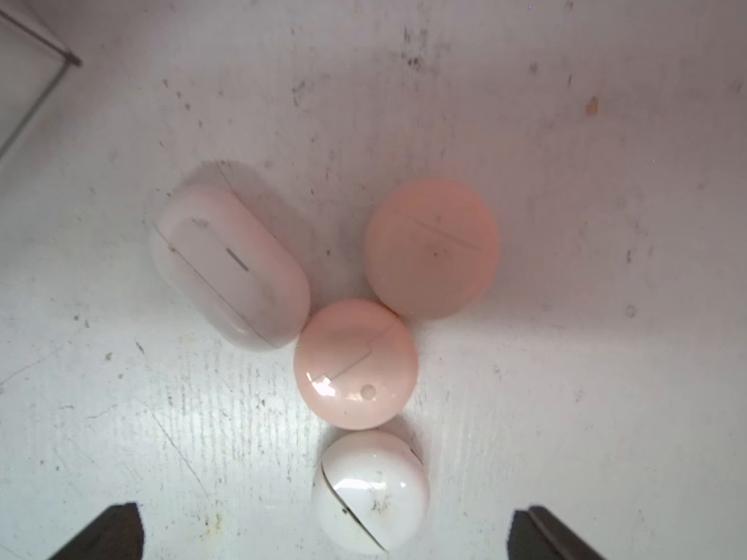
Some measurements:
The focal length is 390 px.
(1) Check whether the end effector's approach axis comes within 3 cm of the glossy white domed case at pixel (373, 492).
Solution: No
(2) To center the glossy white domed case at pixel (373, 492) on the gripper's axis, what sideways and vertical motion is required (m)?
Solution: It's 0.015 m to the right and 0.043 m down in the gripper's frame.
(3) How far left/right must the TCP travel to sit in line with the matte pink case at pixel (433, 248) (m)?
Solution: 0.034 m to the right, roughly.
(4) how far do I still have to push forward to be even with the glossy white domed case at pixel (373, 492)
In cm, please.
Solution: Approx. 4.6 cm.
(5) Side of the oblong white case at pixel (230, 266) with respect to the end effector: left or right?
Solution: Should be left.
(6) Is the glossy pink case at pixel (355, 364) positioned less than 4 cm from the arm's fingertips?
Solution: No
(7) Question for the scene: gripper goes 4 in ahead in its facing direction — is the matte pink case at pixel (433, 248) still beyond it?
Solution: No
